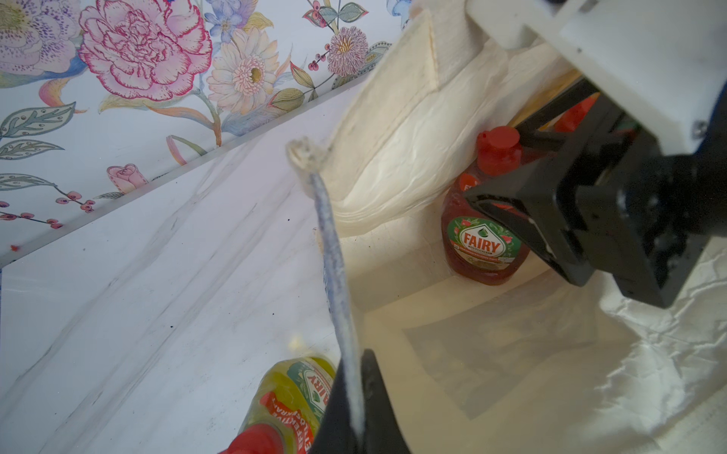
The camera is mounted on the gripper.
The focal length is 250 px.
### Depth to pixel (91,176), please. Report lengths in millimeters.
404 millimeters.

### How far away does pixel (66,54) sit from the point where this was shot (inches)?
11.7 inches.

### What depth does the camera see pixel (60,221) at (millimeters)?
432 millimeters.

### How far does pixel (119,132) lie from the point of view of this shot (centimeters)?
38.2 centimeters.

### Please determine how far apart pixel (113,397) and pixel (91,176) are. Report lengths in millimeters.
311 millimeters.

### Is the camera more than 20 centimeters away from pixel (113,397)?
Yep.

